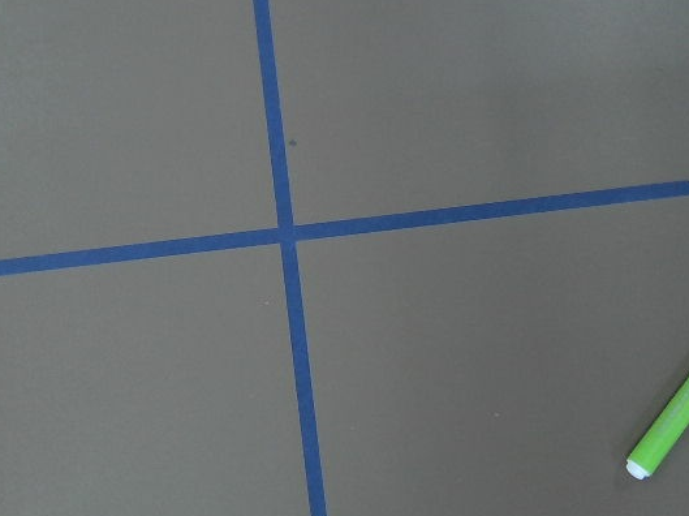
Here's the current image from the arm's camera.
is pixel <201, 310> closer than 72 cm to the camera
yep
Pixel <47, 355> is how far from pixel <309, 313>, in centimetres? Number only.
16.9
How far does pixel <366, 9> sit from pixel <201, 310>, in centimetres? Number only.
22.6
I want to know how far pixel <309, 313> is from the camera. Answer in centimetres. Number only.
38.9
Along the viewing direction, how far away is pixel <74, 72>, in centimetres? Number only.
38.8
Distance, pixel <201, 26> to pixel <184, 21>, in centimetres? Number only.
1.2
